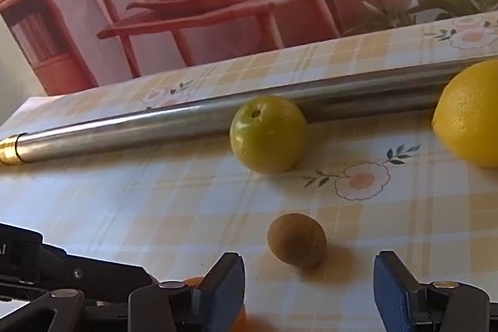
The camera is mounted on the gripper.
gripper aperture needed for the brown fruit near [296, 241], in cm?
3.1 cm
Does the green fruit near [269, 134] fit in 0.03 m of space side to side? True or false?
false
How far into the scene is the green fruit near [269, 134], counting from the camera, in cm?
28.0 cm
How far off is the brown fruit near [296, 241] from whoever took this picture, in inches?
8.9 in
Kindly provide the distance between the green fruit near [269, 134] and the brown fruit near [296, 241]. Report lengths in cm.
7.6 cm
